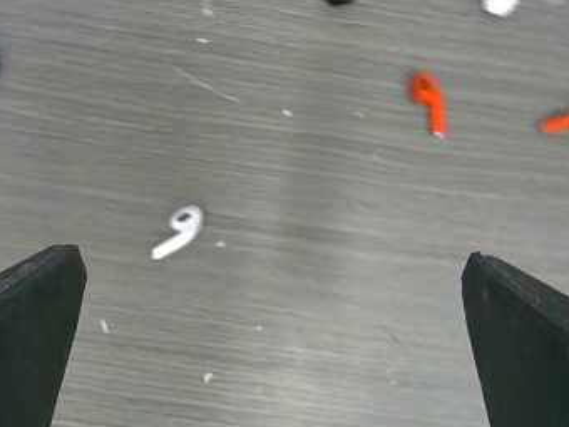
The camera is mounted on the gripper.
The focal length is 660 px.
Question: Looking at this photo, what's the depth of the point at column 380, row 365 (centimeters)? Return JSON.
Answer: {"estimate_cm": 32.8}

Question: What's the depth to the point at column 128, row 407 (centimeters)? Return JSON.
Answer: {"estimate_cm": 32.2}

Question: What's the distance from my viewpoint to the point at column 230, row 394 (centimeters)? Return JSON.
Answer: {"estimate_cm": 32.4}

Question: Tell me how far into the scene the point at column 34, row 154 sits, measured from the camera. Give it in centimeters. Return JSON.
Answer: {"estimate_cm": 31.9}

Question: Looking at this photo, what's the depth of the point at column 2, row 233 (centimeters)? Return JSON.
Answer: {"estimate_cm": 31.8}

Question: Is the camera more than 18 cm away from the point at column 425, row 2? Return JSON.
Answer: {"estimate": true}

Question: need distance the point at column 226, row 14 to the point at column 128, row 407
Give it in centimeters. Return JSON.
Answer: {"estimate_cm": 20.0}

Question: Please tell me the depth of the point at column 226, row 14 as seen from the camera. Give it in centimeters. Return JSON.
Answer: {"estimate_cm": 32.5}

